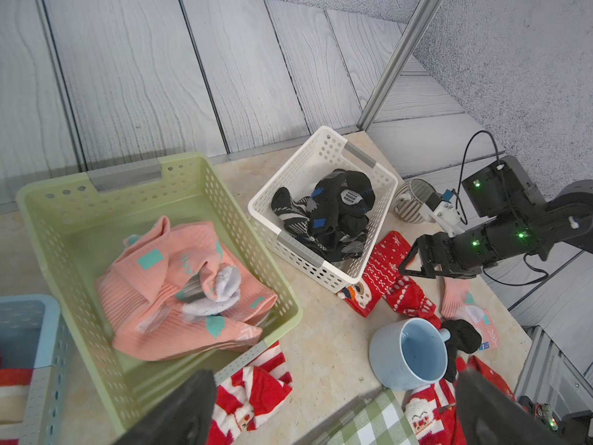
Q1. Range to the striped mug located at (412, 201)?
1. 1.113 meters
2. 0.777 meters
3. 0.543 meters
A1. 3

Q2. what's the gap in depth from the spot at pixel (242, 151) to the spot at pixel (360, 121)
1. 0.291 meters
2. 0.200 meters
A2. 2

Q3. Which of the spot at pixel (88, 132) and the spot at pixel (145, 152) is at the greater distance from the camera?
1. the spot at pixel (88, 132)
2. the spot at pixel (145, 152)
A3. 2

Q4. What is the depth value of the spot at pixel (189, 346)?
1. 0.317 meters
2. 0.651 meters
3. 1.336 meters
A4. 1

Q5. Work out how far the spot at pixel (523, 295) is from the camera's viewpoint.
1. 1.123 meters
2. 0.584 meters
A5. 2

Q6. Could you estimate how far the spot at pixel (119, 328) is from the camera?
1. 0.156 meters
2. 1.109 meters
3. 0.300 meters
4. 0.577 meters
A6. 3

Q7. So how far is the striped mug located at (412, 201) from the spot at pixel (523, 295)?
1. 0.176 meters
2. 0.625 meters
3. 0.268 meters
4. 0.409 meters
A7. 4

